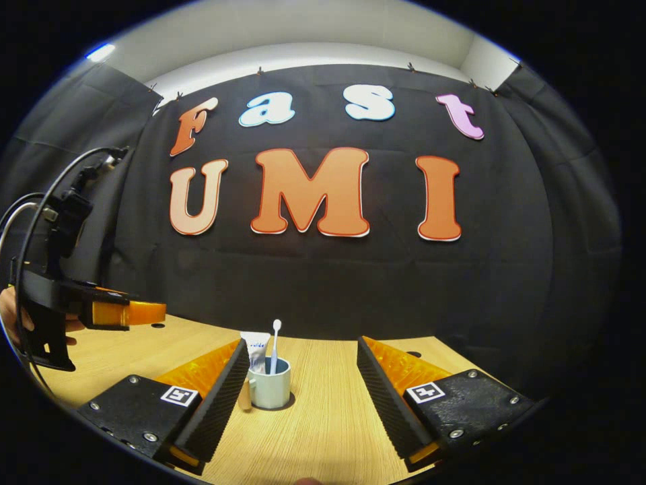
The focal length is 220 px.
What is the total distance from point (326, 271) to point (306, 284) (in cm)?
7.8

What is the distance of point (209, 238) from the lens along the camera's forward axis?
2.236 feet

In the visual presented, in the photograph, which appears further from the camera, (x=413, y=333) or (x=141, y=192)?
(x=141, y=192)

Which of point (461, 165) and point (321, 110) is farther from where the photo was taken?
point (321, 110)

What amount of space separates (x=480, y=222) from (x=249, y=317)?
0.875 metres

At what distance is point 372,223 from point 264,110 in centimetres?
65.0

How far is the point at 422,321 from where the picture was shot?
612 millimetres

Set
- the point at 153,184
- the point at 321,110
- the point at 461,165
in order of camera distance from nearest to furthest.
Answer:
the point at 461,165 < the point at 321,110 < the point at 153,184

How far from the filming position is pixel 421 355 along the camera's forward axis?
502 mm

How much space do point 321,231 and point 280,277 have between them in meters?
0.206

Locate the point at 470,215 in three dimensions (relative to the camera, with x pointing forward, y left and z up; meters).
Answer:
(0.591, -0.494, 0.103)

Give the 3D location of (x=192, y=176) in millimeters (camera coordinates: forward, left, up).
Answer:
(706, 510, 308)

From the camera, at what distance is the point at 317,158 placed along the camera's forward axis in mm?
637

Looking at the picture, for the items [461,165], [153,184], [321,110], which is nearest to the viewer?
[461,165]

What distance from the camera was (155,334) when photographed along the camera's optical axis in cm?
47.2

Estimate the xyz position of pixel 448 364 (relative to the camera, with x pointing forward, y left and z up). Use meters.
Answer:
(0.418, -0.354, -0.363)

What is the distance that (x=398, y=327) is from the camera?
623 mm

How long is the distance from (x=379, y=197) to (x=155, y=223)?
90.0 cm

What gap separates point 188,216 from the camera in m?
0.699

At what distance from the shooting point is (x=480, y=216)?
23.03 inches

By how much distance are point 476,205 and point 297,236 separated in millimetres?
620

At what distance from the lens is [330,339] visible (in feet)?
2.123

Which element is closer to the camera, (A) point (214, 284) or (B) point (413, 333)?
(B) point (413, 333)
